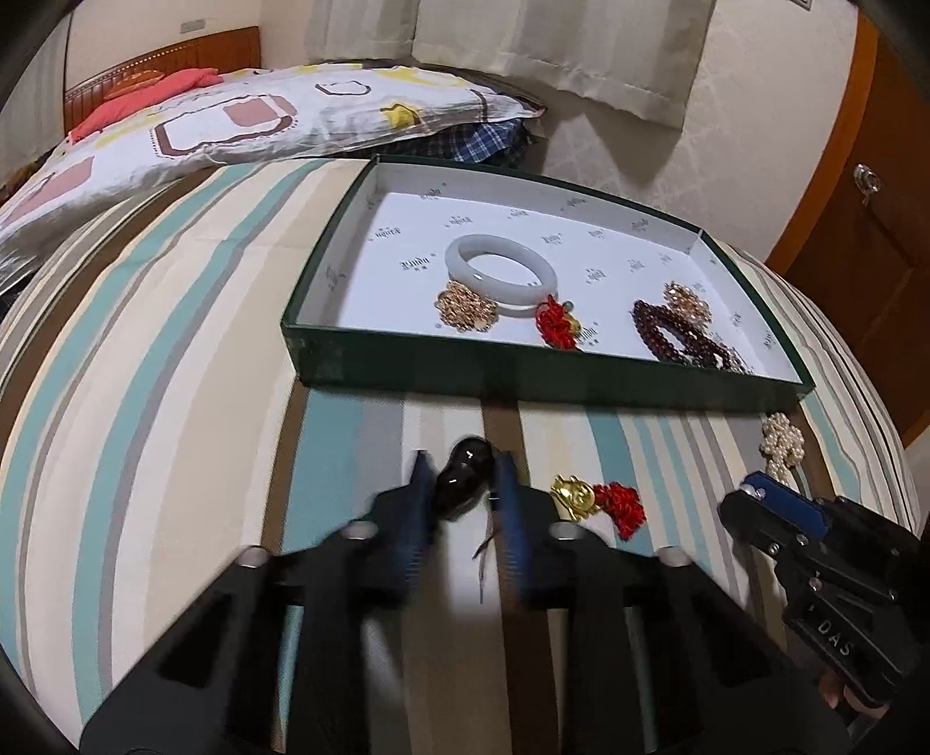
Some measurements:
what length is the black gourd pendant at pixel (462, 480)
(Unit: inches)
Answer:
1.2 in
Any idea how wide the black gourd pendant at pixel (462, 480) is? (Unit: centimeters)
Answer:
1.5 cm
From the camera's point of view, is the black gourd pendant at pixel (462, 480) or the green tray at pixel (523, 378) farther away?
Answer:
the green tray
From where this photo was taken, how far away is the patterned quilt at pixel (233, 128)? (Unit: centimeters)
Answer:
37.9 cm
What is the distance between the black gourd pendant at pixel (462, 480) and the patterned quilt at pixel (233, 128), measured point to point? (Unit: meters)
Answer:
0.625 m
